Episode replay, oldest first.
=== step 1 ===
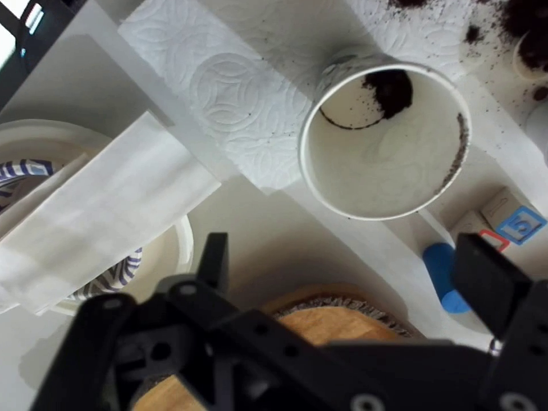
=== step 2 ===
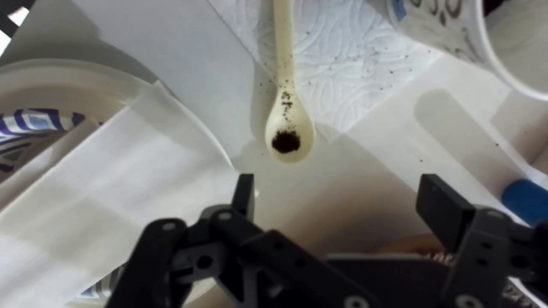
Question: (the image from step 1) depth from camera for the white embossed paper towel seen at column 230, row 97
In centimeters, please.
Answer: Approx. 32 cm

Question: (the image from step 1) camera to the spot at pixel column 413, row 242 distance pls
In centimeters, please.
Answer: Approx. 39 cm

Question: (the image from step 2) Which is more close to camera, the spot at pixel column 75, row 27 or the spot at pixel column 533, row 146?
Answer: The spot at pixel column 75, row 27

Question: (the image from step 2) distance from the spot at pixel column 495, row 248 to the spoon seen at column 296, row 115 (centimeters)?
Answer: Approx. 15 cm

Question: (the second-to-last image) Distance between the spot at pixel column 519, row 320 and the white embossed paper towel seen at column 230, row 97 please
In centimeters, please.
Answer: Approx. 26 cm

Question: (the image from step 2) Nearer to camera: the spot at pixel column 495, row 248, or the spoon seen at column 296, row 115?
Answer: The spot at pixel column 495, row 248

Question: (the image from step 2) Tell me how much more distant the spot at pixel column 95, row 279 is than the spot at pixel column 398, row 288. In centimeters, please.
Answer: Approx. 15 cm

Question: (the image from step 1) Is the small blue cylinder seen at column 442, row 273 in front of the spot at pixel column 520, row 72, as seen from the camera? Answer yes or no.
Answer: No

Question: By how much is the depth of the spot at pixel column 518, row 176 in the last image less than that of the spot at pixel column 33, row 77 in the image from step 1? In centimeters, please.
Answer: 6 cm

